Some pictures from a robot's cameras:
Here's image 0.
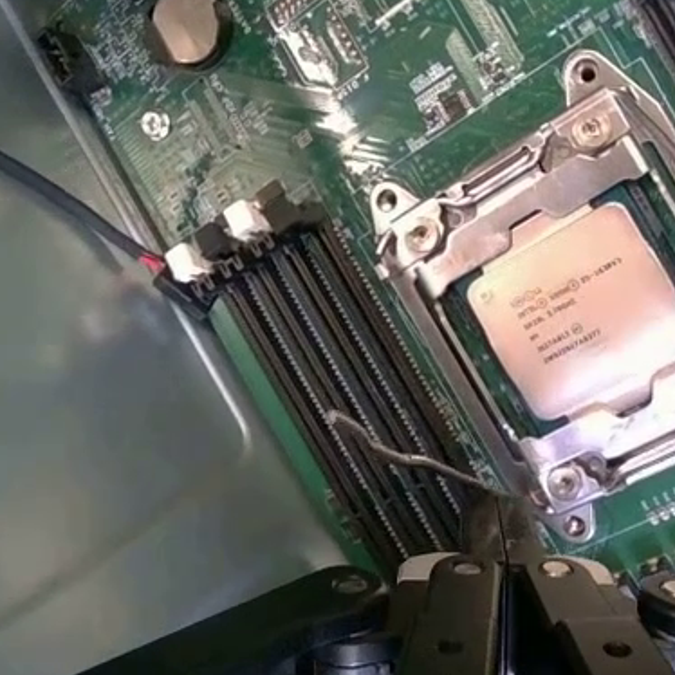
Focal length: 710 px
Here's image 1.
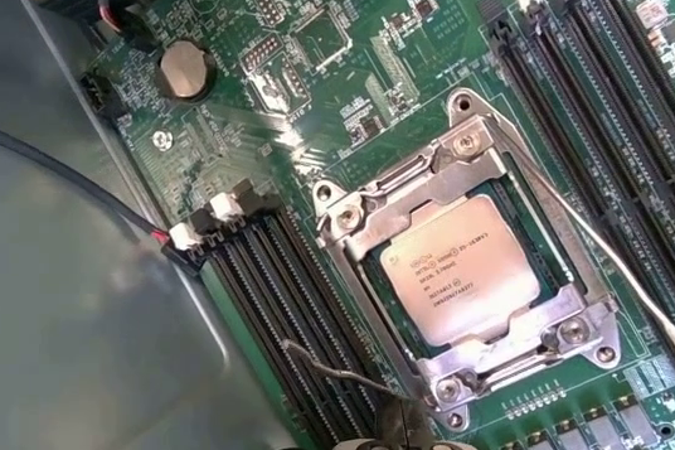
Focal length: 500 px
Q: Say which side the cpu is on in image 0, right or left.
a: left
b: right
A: b
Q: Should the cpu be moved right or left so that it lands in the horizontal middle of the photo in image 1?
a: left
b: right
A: a
